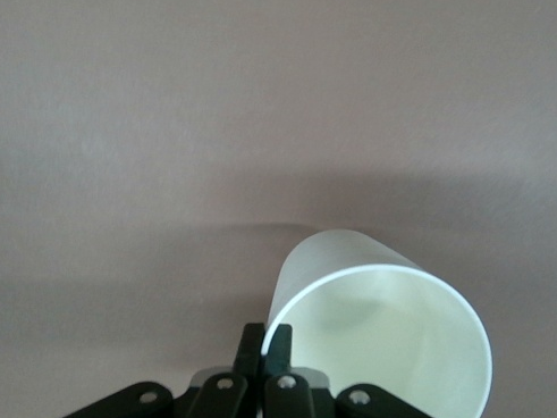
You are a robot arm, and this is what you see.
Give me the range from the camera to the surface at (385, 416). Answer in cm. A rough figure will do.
10 cm
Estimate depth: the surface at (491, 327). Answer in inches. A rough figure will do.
10 in
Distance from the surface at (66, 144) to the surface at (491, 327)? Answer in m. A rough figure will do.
0.25 m
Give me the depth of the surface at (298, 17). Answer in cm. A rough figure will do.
23 cm
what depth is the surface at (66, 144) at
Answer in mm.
230 mm
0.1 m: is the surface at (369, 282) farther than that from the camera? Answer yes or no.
Yes
